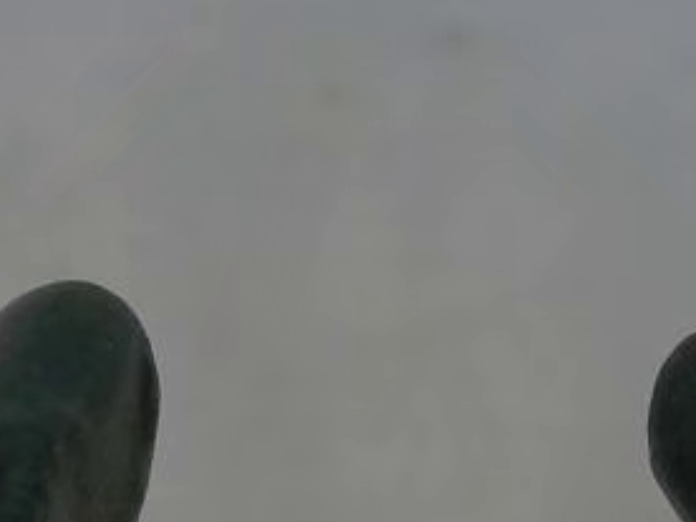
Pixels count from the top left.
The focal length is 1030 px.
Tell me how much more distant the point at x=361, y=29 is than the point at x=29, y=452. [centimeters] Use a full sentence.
With the point at x=29, y=452 set to zero depth, the point at x=361, y=29 sits at 52.6 cm.

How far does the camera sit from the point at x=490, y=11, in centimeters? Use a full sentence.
Relative to the camera, the point at x=490, y=11 sits at a depth of 59.8 cm.

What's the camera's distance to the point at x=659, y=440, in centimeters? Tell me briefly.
The camera depth at the point at x=659, y=440 is 10.6 cm.

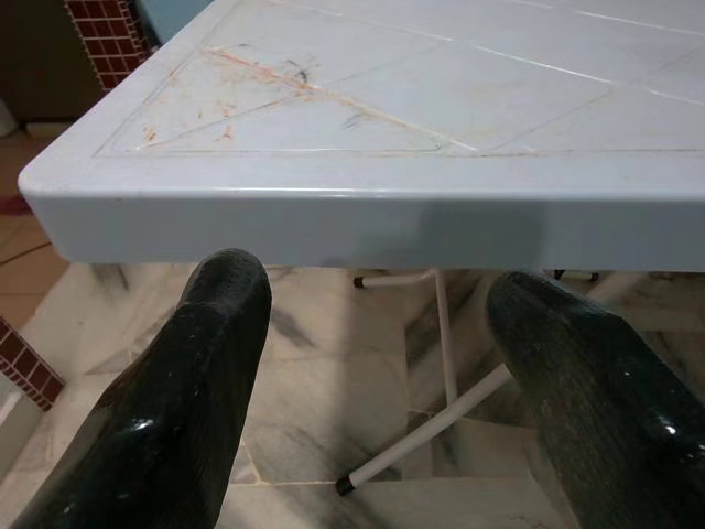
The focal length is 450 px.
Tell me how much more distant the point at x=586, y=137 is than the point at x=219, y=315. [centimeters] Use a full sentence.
With the point at x=219, y=315 set to zero depth, the point at x=586, y=137 sits at 13.1 cm.

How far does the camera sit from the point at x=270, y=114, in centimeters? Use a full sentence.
Relative to the camera, the point at x=270, y=114 sits at a depth of 23.3 cm.

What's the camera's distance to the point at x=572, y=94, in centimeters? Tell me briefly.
The camera depth at the point at x=572, y=94 is 23.6 cm.

